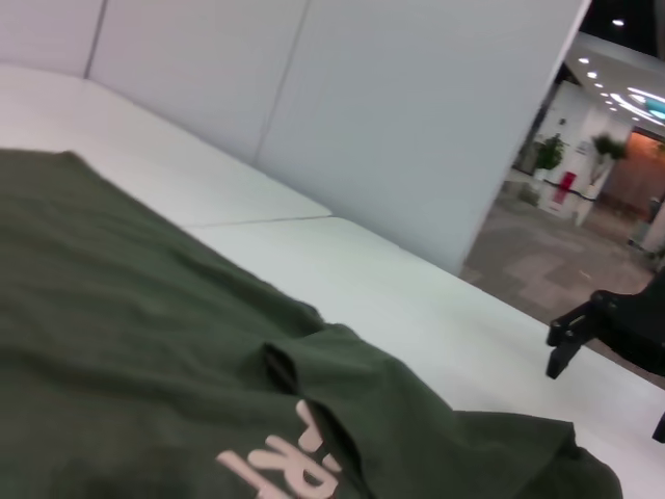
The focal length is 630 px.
The distance from the surface at column 217, row 321 to the surface at column 181, row 214 is 10 in.
The estimated depth of the surface at column 217, row 321 from the camera is 19 in.
The camera is separated from the surface at column 181, row 214 by 27 in.
Along the camera's viewing axis, the surface at column 627, row 113 is 203 in out.
